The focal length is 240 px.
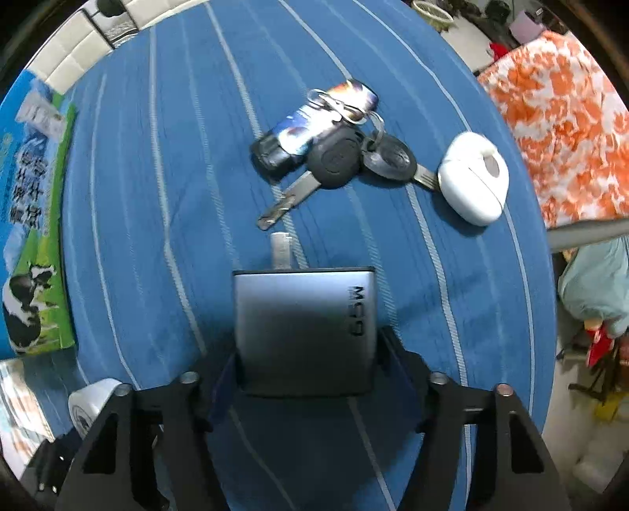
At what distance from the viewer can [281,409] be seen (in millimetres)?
124

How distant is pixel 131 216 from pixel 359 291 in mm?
142

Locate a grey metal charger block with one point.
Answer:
[304,326]

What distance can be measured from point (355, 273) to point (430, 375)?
5.0 cm

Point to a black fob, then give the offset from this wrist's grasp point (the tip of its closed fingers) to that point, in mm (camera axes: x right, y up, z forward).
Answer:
(334, 153), offset (10, 95, -14)

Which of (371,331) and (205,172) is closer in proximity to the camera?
(371,331)

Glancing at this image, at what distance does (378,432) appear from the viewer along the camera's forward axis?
12.3 cm

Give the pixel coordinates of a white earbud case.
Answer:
(474,182)

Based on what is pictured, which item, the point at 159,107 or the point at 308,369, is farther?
the point at 159,107

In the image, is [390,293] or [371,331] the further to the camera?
[390,293]

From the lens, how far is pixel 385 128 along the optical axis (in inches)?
4.70

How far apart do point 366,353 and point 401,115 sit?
133 mm

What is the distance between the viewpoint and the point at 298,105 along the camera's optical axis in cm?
12.0

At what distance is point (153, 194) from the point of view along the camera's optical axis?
0.396 feet

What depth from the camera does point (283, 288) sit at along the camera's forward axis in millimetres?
96

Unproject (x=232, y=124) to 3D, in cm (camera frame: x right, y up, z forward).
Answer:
(-4.7, 8.3, 11.9)

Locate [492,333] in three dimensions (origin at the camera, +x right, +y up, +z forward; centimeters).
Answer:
(11.1, -4.1, 11.6)

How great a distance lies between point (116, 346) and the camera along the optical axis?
11.8 centimetres

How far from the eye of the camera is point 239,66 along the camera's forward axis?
0.394 feet
